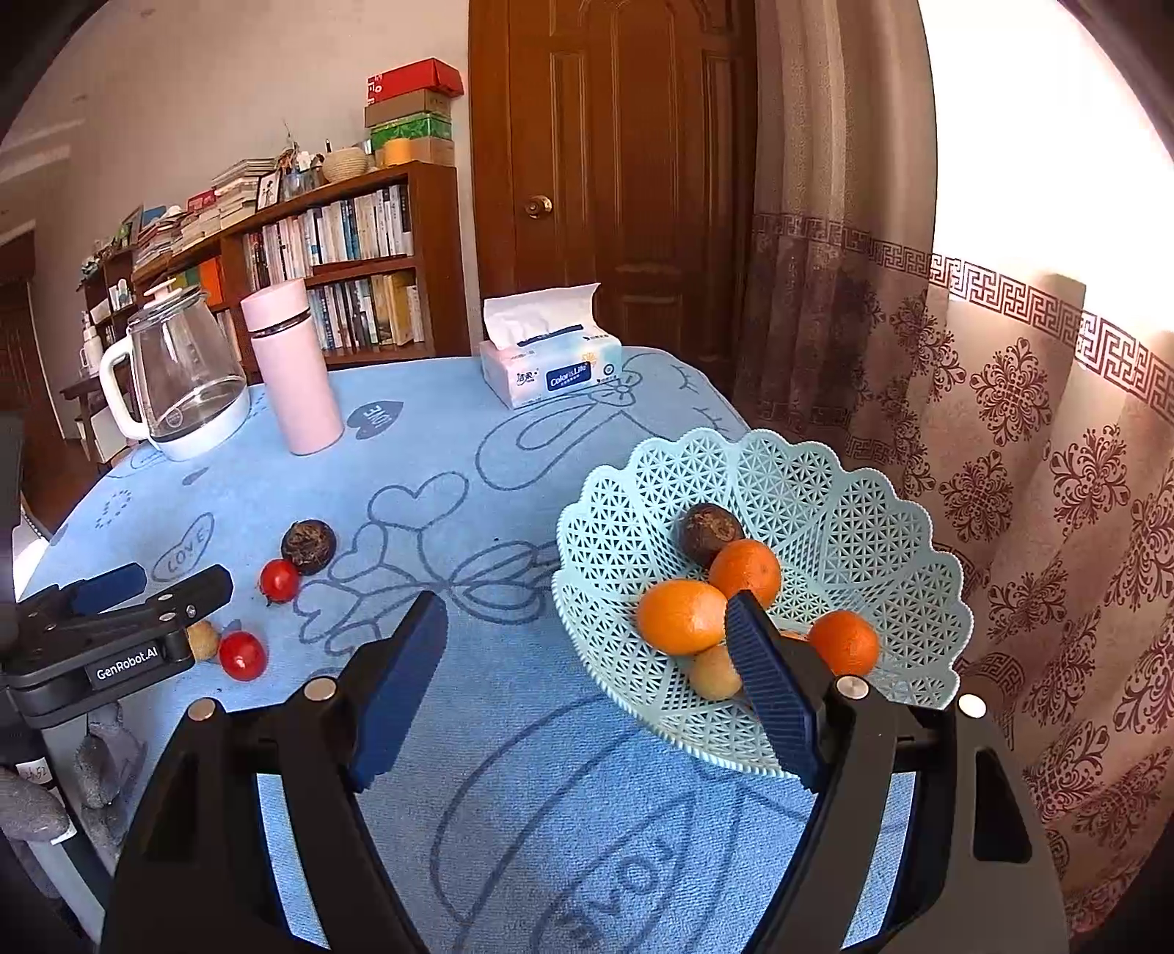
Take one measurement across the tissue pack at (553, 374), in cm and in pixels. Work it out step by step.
Real span: about 5.9 cm
Endpoints: (548, 337), (557, 396)
Apparent span = sqrt((557 - 548)^2 + (396 - 337)^2) = 60 px
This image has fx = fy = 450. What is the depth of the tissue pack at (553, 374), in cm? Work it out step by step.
Depth = focal length * real span / apparent span = 450 * 5.9 / 60 = 44.2 cm
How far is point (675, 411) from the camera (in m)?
0.41
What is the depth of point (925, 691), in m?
0.14
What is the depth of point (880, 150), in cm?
50.3
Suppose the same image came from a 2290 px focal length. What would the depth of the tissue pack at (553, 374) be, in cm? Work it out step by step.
Depth = focal length * real span / apparent span = 2290 * 5.9 / 60 = 225.2 cm
